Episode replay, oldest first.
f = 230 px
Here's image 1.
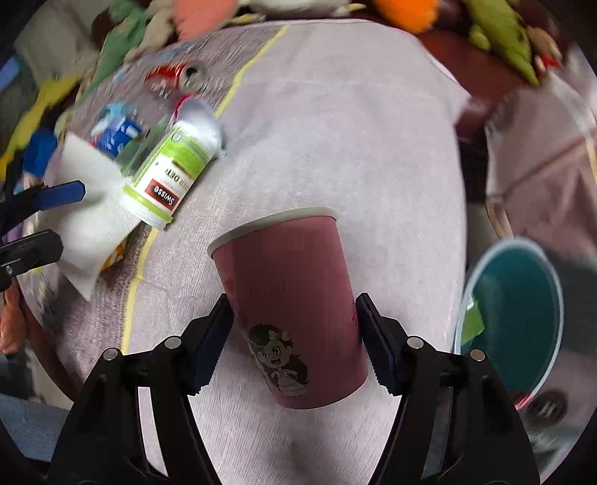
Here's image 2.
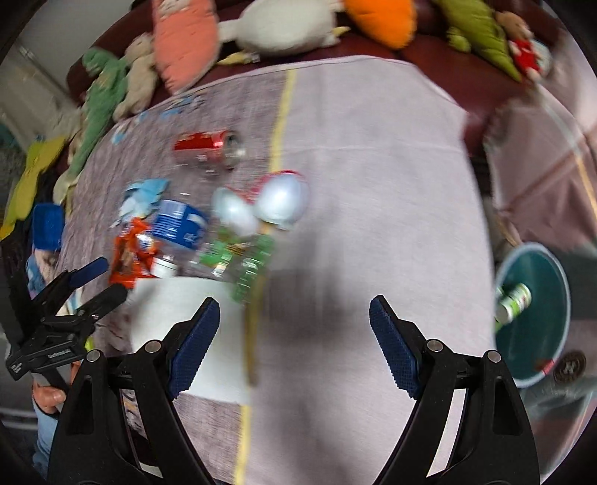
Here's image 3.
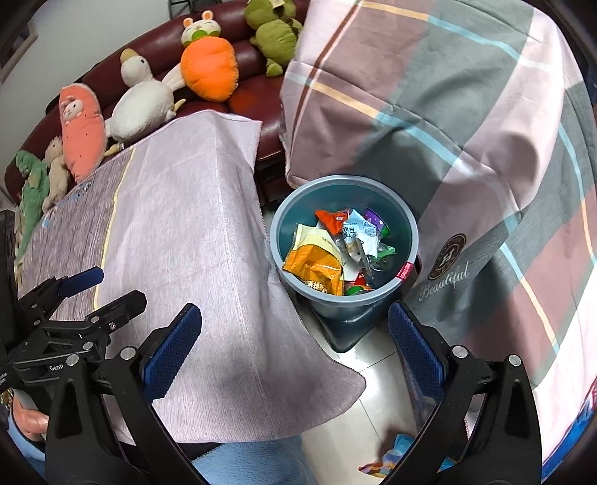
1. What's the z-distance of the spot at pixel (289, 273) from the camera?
Around 319mm.
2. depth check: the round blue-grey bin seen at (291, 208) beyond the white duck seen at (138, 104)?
no
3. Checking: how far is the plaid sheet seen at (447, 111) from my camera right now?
It's roughly 214mm from the lens.
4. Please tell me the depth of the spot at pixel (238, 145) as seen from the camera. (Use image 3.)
556mm from the camera.
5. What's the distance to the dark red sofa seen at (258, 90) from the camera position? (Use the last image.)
I'd estimate 725mm.
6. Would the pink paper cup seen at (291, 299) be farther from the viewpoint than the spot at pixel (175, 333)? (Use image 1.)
no
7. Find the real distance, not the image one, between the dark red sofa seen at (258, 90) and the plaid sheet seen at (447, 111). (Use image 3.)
734mm or so.
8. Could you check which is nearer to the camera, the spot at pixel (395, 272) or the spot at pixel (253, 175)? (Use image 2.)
The spot at pixel (395, 272) is closer to the camera.
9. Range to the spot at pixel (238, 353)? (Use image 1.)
Around 146mm.
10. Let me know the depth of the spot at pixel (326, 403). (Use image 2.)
Close to 182mm.
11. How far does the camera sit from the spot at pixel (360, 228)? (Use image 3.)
Depth: 380mm.
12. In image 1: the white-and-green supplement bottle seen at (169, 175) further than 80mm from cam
yes
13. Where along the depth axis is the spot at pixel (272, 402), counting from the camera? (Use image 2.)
It's roughly 193mm from the lens.
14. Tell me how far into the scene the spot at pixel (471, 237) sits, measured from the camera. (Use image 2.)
The depth is 201mm.
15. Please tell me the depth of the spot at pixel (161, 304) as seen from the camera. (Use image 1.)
Looks like 164mm.
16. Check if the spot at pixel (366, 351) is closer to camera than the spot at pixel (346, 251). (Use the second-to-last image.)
yes
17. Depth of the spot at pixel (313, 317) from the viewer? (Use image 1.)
The spot at pixel (313, 317) sits about 85mm away.
